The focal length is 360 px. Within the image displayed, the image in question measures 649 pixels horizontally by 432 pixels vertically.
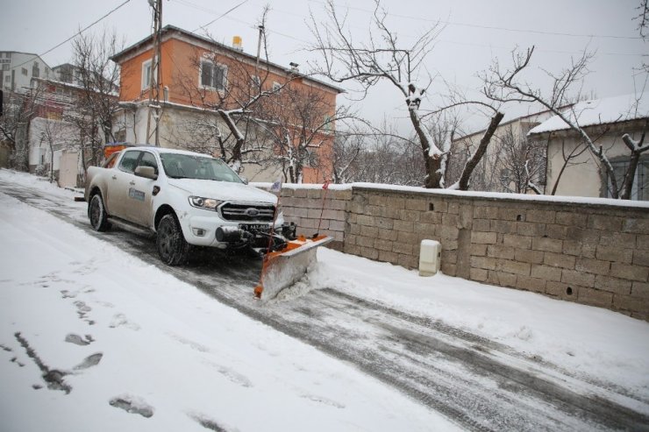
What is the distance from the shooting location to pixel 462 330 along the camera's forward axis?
14.0ft

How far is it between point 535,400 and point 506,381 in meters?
0.27

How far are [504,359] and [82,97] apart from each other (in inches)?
873

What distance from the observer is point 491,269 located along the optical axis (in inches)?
232

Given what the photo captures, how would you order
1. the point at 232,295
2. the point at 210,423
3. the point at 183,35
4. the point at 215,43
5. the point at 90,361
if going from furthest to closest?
1. the point at 183,35
2. the point at 215,43
3. the point at 232,295
4. the point at 90,361
5. the point at 210,423

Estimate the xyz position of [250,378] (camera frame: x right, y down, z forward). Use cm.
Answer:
(-57, 125, 274)

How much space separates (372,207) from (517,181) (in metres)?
8.55

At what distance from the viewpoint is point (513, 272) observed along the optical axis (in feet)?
18.7

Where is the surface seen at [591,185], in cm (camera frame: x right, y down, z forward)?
(783, -90, 1050)

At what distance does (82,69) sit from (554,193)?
21283 mm

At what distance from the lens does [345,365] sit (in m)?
3.13

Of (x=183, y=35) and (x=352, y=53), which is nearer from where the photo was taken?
(x=352, y=53)

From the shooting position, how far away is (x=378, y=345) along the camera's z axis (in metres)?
3.62

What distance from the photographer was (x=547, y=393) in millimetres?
3033

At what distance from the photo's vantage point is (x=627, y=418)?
2.76 m

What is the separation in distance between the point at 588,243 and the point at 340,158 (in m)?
12.6

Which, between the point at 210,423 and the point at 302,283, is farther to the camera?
the point at 302,283

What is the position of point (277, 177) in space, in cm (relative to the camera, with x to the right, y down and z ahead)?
(-272, -223, 2073)

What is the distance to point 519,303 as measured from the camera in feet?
16.8

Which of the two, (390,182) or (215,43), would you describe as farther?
(390,182)

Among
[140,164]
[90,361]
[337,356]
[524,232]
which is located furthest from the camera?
[140,164]

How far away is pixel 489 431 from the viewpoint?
8.06 ft

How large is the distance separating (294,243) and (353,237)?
107 inches
